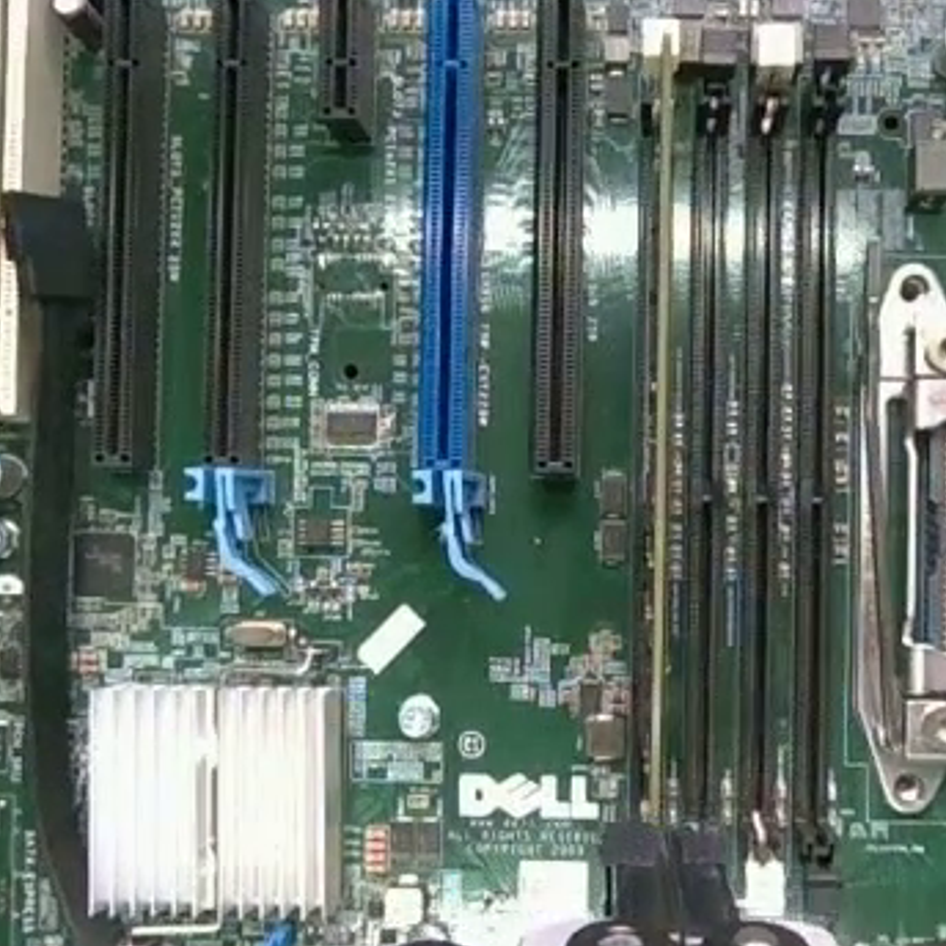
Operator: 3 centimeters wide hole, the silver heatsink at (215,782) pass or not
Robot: no
